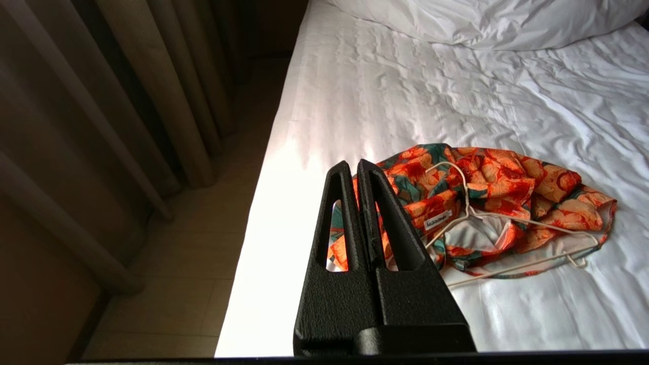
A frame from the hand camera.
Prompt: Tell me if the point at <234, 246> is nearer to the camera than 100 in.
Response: yep

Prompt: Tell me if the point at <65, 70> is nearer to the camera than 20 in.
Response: nope

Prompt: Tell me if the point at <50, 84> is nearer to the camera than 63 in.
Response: yep

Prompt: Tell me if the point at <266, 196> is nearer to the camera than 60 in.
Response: yep

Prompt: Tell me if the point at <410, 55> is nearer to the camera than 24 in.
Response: nope

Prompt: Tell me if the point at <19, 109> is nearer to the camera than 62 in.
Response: yep

